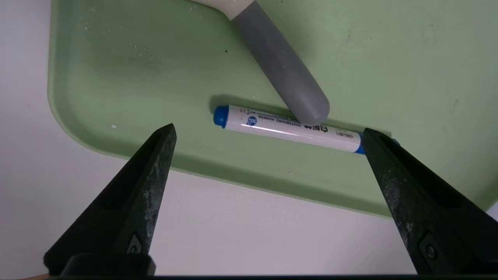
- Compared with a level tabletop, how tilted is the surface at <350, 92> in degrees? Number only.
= 0
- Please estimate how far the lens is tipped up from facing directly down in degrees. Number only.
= 29
